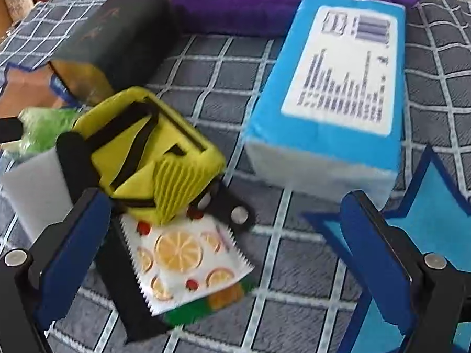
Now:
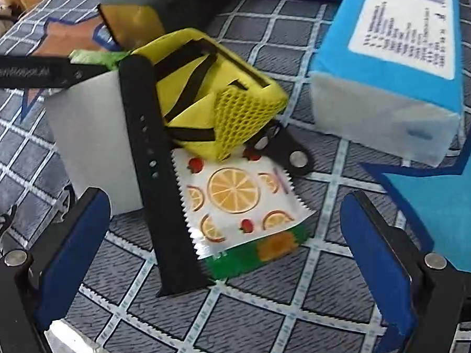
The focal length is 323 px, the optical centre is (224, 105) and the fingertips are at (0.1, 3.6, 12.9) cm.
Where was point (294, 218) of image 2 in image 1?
[236, 274]
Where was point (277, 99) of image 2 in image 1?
[213, 164]
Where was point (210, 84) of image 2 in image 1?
[151, 149]
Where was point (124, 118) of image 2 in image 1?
[68, 193]
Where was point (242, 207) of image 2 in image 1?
[186, 268]
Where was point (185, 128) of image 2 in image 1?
[127, 198]
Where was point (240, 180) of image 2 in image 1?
[184, 241]
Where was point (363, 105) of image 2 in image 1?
[299, 166]
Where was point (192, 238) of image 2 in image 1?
[145, 298]
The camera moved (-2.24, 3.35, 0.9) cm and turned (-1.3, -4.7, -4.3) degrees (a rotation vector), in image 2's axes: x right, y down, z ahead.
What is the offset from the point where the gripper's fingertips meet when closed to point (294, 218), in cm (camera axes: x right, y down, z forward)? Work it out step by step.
In image 1: (236, 274)
Lens distortion: too large to triangulate
Estimated depth ≈ 15.0 cm
Right of the camera ≈ 3.5 cm
Down from the camera ≈ 5.6 cm
From the fingertips = (right, down, depth) − fingertips = (3.5, 5.6, 15.0) − (0.1, 3.6, 12.9) = (3.4, 2.0, 2.1) cm
Between the fingers? no
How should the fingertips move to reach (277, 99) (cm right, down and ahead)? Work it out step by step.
In image 1: (213, 164)
Lens distortion: small
With the camera's turn undone = (213, 164) rotated by (1.3, 4.7, 4.3) degrees = (235, 156)
Shift in y = 156 − 99 = 57 px
Pixels from centre = 156 − 105 = 51 px
Depth = (focal length × move down − pixels from centre × move ahead) / shift = (323 × 3.35 − 51 × 0.9) / 57 = (1082.05 − 45.9) / 57 = 1036.15 / 57 = 18.2 cm
Right of the camera = (x − centre x) × depth / focal length = (277 − 224) × 18.2 / 323 = 3.0 cm
Down from the camera = (y − centre y) × depth / focal length = (99 − 105) × 18.2 / 323 = -0.3 cm
From the fingertips = (right, down, depth) − fingertips = (3.0, -0.3, 18.2) − (0.1, 3.6, 12.9) = (2.9, -3.9, 5.3) cm
Between the fingers? no
